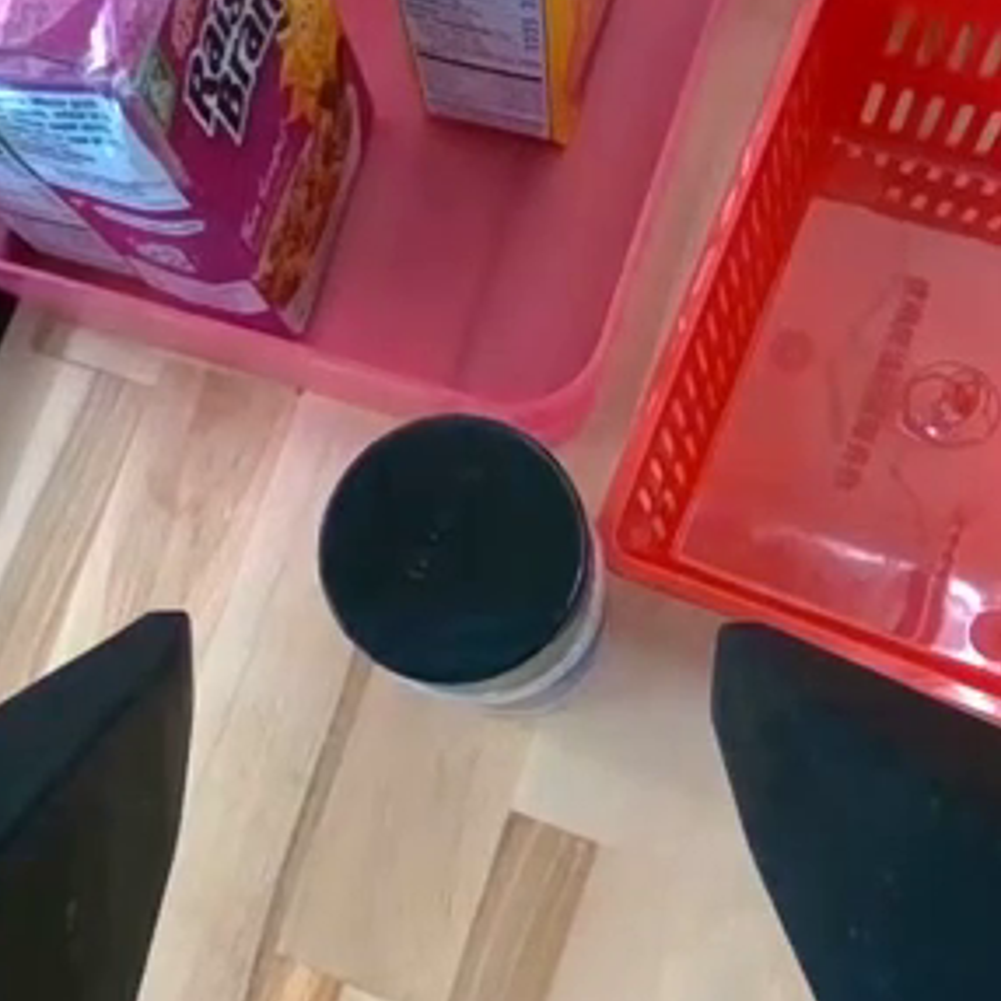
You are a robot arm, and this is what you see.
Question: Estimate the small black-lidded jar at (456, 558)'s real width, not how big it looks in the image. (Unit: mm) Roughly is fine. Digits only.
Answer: 45

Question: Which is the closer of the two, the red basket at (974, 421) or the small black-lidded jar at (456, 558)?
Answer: small black-lidded jar

